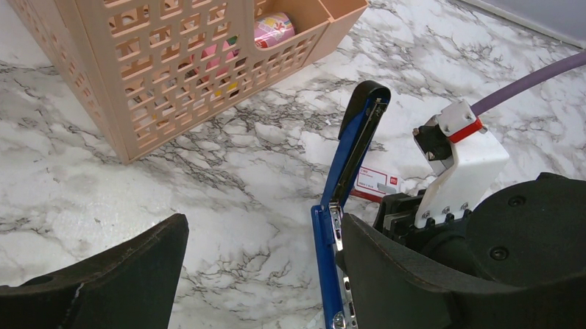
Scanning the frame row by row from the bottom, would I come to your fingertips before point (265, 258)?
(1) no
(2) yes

1

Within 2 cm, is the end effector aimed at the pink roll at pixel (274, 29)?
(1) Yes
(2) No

2

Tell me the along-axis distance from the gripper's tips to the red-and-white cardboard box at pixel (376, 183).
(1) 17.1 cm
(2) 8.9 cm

1

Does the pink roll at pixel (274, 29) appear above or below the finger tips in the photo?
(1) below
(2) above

2

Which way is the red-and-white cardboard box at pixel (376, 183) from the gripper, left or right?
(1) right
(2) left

1

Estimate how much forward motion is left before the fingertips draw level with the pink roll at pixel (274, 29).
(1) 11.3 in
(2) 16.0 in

1

